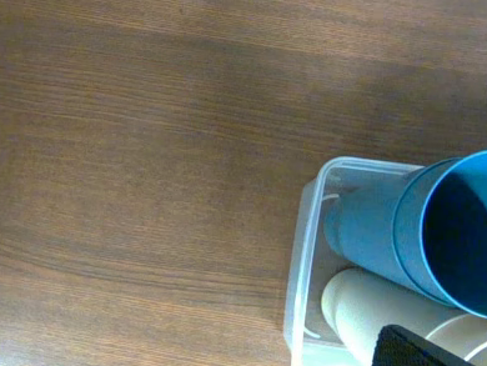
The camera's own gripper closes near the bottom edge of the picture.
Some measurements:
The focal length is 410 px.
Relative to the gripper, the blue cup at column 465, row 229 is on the right.
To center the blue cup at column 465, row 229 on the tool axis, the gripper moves 20.4 cm right and 7.2 cm down.
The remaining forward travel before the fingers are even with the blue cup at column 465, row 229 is 18.4 cm.
